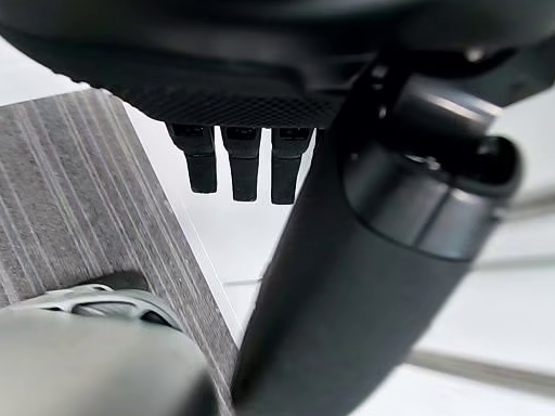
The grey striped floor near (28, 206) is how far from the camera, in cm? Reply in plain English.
The estimated depth of the grey striped floor near (28, 206) from the camera is 52.0 cm.

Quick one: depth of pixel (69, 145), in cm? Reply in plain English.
Pixel (69, 145) lies at roughly 56.1 cm from the camera.

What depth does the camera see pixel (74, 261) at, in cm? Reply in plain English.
Seen from the camera, pixel (74, 261) lies at a depth of 52.7 cm.

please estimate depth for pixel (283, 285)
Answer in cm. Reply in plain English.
The camera is separated from pixel (283, 285) by 5.4 cm.

